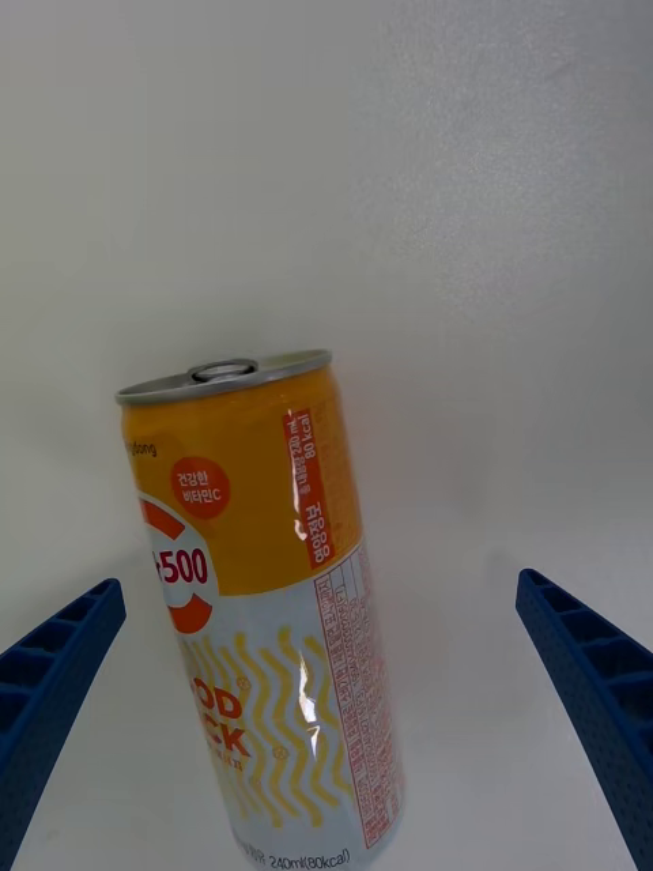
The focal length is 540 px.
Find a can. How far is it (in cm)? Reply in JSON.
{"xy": [267, 613], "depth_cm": 11.7}
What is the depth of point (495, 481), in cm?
15.2
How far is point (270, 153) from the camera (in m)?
0.14
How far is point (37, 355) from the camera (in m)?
0.17
